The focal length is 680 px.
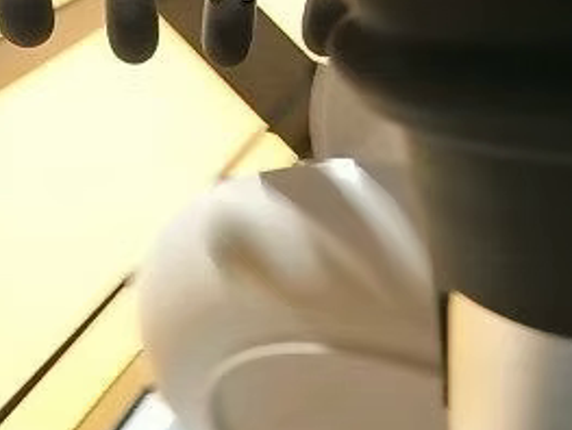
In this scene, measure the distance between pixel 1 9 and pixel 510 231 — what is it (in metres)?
0.13

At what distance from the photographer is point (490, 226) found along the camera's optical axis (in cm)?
6.9

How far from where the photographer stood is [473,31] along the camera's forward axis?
5.9 centimetres

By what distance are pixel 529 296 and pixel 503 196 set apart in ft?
0.04

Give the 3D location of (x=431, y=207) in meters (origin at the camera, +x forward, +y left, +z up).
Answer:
(0.076, -0.015, 0.001)

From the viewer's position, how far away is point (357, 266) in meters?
0.18

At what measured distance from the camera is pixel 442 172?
2.74 inches

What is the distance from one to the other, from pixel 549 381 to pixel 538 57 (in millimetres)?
36

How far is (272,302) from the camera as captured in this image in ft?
0.64

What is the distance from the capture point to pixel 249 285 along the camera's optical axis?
0.644 feet

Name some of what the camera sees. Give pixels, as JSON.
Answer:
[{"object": "plates", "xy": [294, 352]}]

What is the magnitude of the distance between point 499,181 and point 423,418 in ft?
0.50

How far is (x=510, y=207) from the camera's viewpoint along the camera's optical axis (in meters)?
0.07

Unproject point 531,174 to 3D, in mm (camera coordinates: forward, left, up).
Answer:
(64, -21, 4)

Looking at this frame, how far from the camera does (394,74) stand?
2.55 inches
